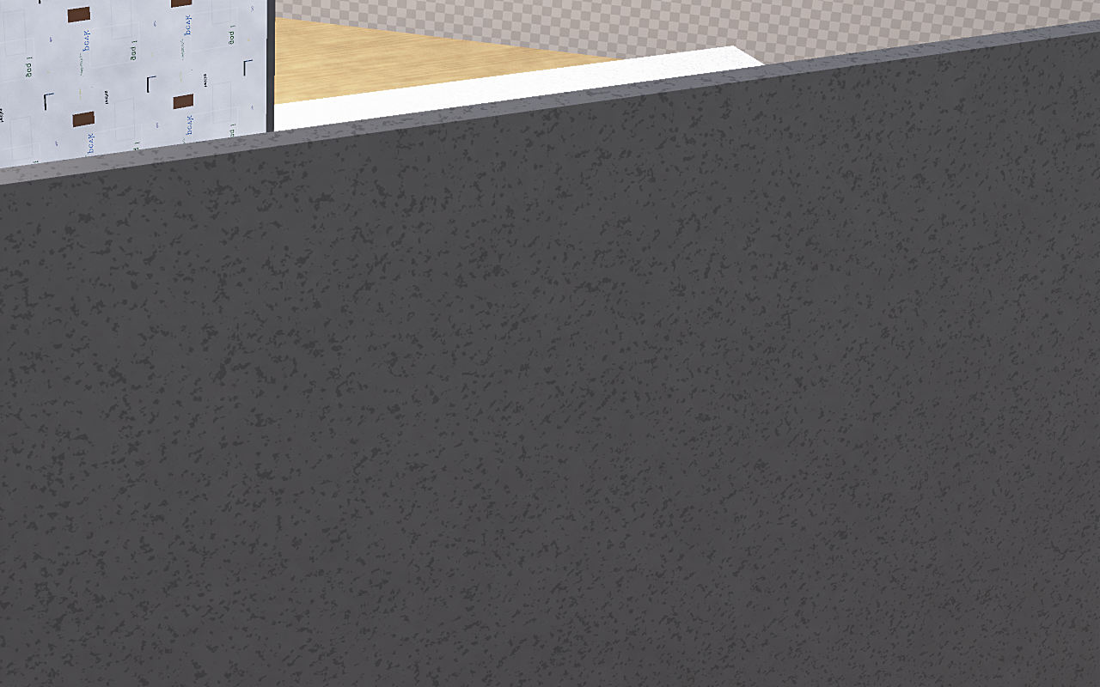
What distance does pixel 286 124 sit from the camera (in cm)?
233.6

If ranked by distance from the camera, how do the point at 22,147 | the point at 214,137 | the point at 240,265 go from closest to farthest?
the point at 240,265
the point at 22,147
the point at 214,137

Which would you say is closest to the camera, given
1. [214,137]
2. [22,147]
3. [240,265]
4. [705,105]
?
[240,265]

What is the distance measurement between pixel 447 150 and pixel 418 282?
0.283 feet

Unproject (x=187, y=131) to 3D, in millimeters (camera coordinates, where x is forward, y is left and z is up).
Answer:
(1722, 329, 192)

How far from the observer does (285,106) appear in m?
2.386

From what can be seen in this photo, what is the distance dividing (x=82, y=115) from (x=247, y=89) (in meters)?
0.160

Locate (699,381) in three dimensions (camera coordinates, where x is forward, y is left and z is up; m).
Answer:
(1.307, -0.103, -0.026)

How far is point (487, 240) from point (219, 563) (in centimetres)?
26.0

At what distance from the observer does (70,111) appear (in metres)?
1.642

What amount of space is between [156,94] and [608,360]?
624mm

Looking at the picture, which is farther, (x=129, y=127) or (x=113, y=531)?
(x=129, y=127)

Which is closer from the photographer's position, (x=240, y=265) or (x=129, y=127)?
(x=240, y=265)

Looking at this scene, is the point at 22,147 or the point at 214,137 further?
the point at 214,137

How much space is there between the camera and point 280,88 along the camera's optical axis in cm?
447.1

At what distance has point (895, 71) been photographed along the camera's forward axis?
126.3 cm

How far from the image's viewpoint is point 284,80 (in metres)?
4.521

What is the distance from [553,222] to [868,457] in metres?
0.385

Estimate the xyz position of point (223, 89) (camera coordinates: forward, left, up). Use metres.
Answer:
(1.725, 0.297, 0.231)

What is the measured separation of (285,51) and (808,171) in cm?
356.8

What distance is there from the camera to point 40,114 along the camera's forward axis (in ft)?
5.338

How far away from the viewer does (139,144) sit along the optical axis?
1698mm

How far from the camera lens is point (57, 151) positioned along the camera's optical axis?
5.420ft
